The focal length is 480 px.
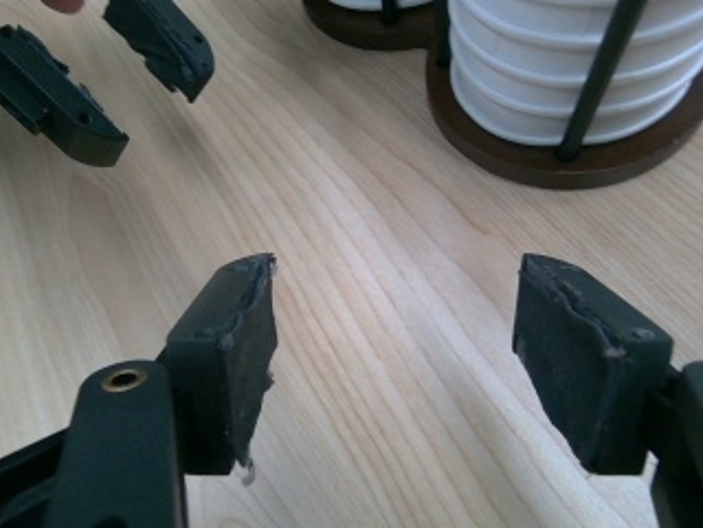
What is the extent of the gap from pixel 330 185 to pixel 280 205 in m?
0.02

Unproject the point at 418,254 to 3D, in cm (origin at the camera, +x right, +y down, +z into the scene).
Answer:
(2.5, -0.4, 17.6)

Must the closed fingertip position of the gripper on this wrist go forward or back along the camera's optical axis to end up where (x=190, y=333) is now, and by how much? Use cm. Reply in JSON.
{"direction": "back", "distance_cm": 4.3}

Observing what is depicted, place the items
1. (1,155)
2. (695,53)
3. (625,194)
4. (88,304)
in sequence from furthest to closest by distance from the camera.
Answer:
(1,155), (88,304), (625,194), (695,53)

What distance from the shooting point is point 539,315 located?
0.09m

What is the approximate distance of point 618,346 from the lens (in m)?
0.07

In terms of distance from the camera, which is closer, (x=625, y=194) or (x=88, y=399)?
(x=88, y=399)

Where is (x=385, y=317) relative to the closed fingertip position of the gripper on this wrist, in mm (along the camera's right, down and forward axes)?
(2, 13, 57)

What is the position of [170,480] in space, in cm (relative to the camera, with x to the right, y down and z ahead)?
(-1.9, 2.3, 5.1)

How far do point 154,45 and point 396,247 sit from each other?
0.11 m

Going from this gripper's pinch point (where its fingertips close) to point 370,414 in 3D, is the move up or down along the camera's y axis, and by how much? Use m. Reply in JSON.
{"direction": "down", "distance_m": 0.043}

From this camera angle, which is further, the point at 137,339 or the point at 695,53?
the point at 137,339

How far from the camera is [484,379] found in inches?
6.05

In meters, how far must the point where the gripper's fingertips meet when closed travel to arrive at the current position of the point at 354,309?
0.06

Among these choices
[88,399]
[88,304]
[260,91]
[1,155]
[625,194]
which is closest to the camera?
[88,399]

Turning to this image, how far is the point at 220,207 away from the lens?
8.07 inches

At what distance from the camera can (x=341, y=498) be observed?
5.85 inches

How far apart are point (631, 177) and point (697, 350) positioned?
6.3 centimetres

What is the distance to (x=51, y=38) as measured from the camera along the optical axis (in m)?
0.28

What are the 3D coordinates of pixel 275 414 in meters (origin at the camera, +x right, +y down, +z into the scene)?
(-0.026, 0.052, 0.164)

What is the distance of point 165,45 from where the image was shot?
0.17 meters

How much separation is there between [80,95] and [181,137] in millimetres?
83

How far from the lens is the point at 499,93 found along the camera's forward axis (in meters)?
0.16

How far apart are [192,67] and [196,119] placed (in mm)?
65

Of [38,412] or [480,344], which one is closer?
[480,344]

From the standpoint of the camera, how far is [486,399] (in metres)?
0.15

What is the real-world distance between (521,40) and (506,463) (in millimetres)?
124
